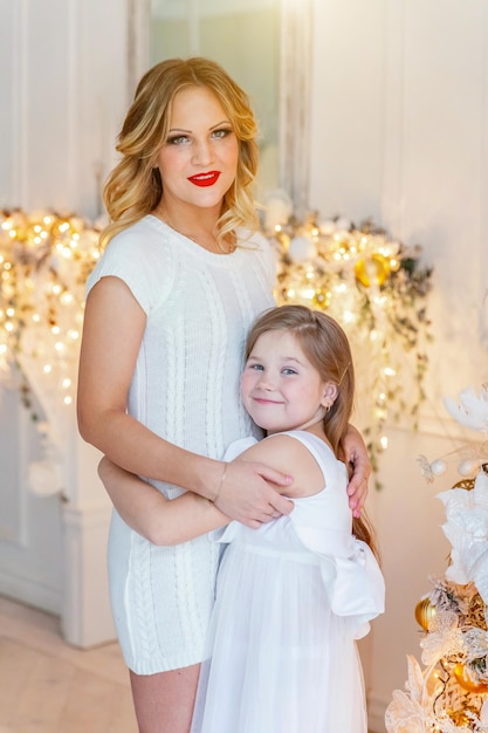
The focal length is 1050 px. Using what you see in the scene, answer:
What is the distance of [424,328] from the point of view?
3027mm

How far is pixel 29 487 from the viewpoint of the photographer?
4254 mm

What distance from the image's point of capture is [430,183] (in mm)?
3006

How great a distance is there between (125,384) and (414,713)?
859 mm

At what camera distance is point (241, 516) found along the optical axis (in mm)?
1551

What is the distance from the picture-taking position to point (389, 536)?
3152 millimetres

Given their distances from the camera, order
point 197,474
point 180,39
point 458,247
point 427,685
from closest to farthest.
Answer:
point 197,474
point 427,685
point 458,247
point 180,39

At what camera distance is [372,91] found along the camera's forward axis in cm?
319

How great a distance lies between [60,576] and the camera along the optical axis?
13.7ft

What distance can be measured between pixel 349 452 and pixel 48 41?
2740 millimetres

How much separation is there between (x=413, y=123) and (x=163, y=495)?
1.78 m

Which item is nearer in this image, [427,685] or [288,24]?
[427,685]

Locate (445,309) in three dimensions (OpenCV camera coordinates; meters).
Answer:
(0.57, -0.16, 2.98)

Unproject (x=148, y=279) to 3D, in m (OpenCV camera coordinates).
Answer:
(-0.15, -0.14, 1.63)

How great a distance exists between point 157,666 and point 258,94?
2387mm

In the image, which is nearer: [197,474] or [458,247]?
[197,474]

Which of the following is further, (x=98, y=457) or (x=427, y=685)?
(x=98, y=457)

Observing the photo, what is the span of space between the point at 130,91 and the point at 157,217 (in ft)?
7.25

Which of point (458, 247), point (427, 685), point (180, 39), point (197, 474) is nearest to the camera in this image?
point (197, 474)

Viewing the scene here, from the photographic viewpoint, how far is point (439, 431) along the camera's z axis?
3016 millimetres

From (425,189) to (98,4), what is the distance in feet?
5.12

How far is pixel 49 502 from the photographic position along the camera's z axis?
4.22 meters

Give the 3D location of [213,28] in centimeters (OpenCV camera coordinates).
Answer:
(-11, -117, 363)
